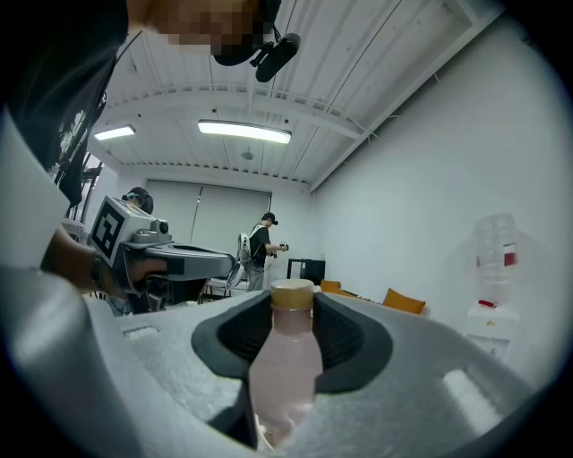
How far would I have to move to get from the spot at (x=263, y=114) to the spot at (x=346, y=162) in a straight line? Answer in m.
1.674 metres
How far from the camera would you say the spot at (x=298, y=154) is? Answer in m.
2.539 metres
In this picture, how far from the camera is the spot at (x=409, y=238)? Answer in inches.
42.1 inches
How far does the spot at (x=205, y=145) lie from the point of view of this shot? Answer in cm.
227.7 centimetres
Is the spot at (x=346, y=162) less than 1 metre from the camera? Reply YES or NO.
NO
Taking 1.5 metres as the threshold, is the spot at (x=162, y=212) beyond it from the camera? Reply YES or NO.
YES
